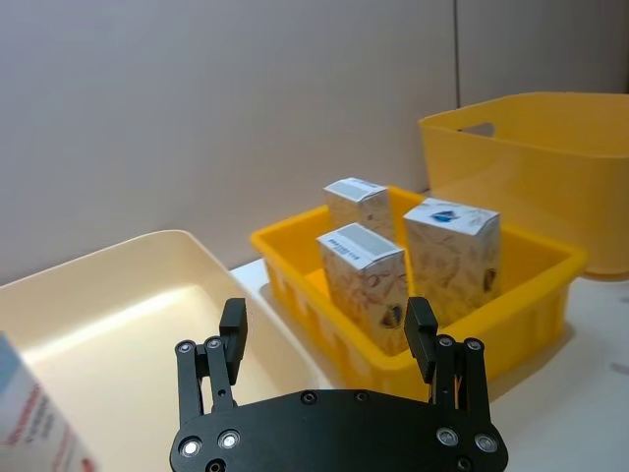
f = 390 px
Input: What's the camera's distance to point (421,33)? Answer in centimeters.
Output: 51.9 cm
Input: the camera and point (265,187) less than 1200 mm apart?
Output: Yep
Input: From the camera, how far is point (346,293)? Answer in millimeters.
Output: 280 mm
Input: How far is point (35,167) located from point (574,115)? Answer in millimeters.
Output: 637 mm
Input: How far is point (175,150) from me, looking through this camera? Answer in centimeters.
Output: 42.1 cm
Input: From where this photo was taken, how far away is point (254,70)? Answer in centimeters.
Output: 43.2 cm
